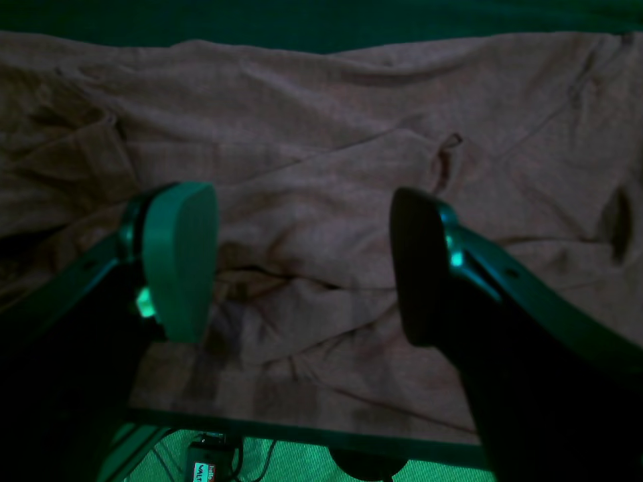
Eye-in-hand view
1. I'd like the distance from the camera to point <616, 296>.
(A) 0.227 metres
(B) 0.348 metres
A
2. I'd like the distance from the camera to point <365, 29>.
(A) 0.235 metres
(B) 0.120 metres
A
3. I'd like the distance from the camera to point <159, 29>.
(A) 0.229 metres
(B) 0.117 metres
A
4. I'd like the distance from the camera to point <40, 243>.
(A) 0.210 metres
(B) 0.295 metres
A
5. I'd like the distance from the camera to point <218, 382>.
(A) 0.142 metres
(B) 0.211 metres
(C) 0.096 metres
B
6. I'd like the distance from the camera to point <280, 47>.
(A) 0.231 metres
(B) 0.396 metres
A
